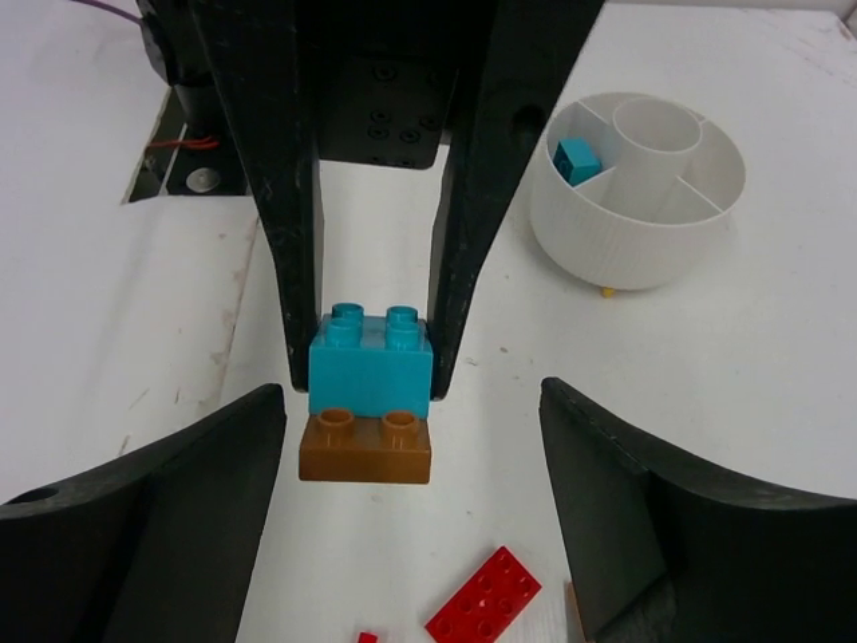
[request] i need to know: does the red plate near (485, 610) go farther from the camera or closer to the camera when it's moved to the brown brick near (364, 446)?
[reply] Closer
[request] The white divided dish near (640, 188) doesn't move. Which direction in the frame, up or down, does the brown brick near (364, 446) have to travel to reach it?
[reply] Up
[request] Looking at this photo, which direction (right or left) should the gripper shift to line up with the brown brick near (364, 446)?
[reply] Left
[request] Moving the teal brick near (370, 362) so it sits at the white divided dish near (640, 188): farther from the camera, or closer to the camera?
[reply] Farther
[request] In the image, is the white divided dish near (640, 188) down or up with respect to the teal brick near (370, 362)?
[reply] Up
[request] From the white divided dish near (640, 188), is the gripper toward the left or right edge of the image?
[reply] Left
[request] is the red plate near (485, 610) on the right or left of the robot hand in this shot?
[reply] Right
